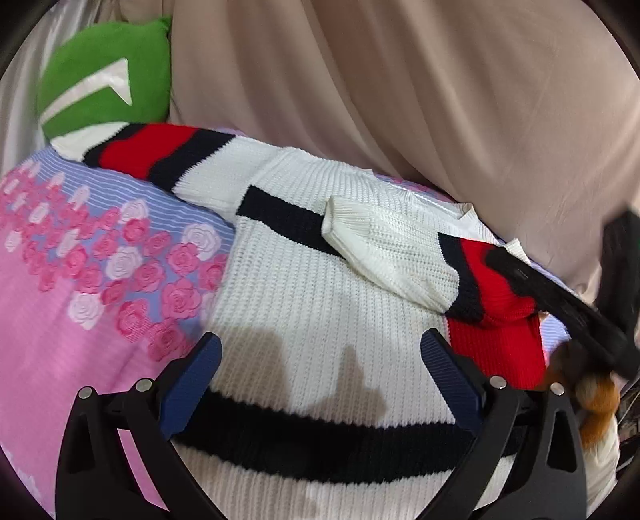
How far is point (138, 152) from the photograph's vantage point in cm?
22.4

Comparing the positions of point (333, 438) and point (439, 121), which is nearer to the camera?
point (333, 438)

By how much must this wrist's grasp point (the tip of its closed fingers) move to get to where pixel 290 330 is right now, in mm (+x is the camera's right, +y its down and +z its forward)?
(-21, 15, 40)

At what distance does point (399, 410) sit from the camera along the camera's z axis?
153mm

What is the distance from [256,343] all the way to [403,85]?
373 millimetres

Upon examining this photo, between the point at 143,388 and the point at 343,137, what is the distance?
420 millimetres

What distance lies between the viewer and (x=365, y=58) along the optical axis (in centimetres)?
26.5

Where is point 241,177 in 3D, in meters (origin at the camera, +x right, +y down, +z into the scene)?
(-0.083, -0.087, 0.240)

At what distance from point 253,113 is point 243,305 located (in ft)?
1.172

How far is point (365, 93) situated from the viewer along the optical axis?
1.014 ft

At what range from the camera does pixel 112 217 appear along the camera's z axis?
18.1 centimetres

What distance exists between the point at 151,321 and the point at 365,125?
1.285 feet

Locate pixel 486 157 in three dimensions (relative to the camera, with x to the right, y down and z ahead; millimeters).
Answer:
(265, -163, 300)

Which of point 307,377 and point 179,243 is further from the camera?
point 179,243

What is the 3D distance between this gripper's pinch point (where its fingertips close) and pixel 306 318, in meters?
0.052

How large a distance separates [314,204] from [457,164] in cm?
26.4

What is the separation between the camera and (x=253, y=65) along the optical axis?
0.971ft

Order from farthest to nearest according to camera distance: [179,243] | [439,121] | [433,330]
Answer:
1. [439,121]
2. [179,243]
3. [433,330]

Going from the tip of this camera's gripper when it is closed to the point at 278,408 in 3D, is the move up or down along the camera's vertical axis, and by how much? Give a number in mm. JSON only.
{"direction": "down", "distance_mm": 59}

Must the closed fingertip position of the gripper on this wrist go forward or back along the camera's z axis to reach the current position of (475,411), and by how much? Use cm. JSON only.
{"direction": "back", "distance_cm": 7.3}

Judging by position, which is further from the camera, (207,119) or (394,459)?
(207,119)

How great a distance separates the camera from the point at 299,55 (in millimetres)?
277

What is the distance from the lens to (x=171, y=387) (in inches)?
2.52

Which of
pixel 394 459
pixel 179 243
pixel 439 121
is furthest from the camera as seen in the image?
pixel 439 121

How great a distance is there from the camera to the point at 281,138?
40.3 cm

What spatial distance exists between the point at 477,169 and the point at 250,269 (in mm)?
374

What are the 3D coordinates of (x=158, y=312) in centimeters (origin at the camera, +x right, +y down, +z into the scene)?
(-12.1, 3.9, 15.2)
